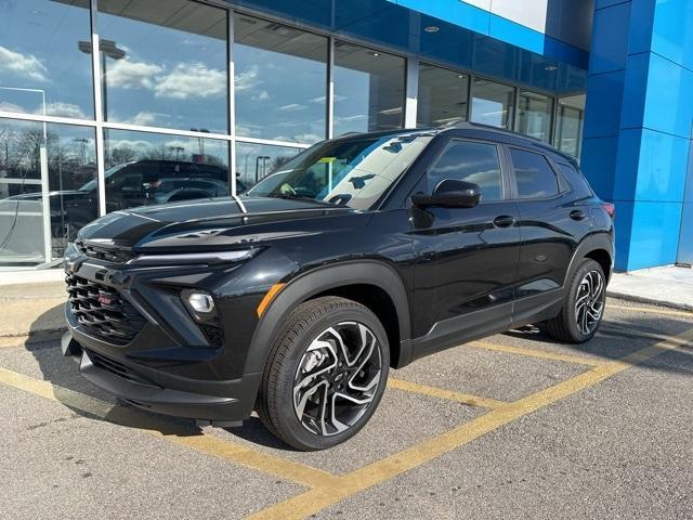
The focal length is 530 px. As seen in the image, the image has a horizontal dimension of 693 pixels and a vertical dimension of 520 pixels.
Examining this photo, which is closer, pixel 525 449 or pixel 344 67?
pixel 525 449

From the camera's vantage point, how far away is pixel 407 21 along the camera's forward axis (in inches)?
350

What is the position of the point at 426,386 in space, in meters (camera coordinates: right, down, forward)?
(0.59, 0.94, 3.94)

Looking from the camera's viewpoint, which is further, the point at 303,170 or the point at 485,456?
the point at 303,170

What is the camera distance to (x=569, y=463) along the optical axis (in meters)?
2.89

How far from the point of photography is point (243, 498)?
8.25ft

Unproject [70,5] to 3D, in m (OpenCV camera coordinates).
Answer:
(-4.01, -3.70, 7.75)

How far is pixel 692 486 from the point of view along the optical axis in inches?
106

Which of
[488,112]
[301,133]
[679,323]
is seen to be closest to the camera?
[679,323]

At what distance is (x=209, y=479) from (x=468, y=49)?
9.86m

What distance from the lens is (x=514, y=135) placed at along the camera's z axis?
4383 mm

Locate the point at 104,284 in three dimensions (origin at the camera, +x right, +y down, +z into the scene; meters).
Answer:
(-1.21, 0.12, 2.66)

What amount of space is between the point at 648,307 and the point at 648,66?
4547mm

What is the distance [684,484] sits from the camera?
8.86 ft

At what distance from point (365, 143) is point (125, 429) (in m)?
2.47

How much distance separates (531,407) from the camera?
3.59 metres

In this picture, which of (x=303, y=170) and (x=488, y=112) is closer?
(x=303, y=170)

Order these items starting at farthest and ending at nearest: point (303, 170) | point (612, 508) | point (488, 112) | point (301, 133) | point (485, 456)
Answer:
1. point (488, 112)
2. point (301, 133)
3. point (303, 170)
4. point (485, 456)
5. point (612, 508)

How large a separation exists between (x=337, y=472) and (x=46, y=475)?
147cm

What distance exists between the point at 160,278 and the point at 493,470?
1.96 metres

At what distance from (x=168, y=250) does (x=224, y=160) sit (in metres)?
7.03

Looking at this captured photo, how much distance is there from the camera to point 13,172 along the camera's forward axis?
751 centimetres

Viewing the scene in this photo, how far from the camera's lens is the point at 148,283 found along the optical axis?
2500 mm
